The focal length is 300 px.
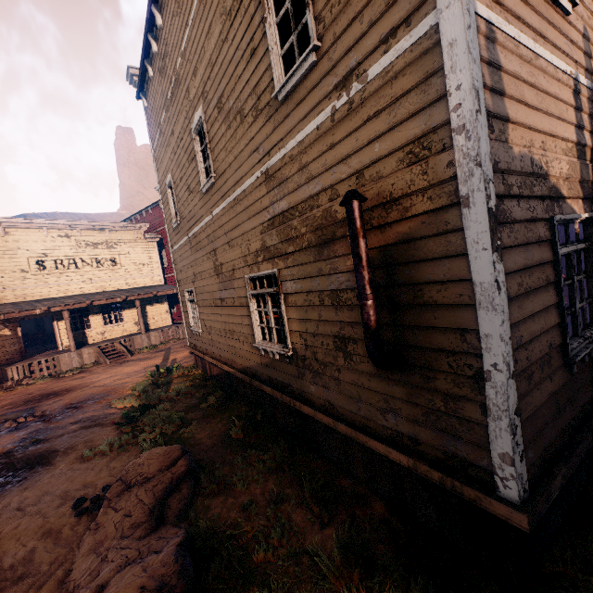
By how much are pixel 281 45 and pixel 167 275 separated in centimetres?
2414

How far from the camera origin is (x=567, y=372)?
3.14 m

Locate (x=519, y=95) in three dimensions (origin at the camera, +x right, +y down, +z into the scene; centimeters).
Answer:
(202, -182, 269)

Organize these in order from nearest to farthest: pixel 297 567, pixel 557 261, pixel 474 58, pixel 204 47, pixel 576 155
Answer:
pixel 474 58
pixel 557 261
pixel 297 567
pixel 576 155
pixel 204 47

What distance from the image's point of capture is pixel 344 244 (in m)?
3.66

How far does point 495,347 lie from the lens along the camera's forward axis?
2.38m

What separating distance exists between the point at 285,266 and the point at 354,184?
1.89m

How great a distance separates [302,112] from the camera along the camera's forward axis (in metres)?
3.89

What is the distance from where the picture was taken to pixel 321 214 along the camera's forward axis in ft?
12.8

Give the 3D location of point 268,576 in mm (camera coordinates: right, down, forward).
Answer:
(-307, 3048, 3225)

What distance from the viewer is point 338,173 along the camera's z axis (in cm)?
353

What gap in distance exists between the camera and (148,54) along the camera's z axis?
382 inches

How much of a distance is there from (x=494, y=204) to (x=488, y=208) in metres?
0.10

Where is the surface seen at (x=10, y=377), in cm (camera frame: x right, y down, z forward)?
(-1427, 405, 1480)

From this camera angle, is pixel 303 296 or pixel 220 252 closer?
pixel 303 296

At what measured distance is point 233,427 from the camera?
6.65 m

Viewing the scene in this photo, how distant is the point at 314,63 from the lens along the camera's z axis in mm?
3545

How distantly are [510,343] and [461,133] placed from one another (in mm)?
1718

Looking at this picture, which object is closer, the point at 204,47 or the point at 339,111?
the point at 339,111

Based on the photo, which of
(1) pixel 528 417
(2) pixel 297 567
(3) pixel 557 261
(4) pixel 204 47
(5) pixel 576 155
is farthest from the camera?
(4) pixel 204 47

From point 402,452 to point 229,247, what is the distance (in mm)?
5329

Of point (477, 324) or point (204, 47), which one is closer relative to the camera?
point (477, 324)

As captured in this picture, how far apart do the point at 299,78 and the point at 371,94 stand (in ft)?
4.27
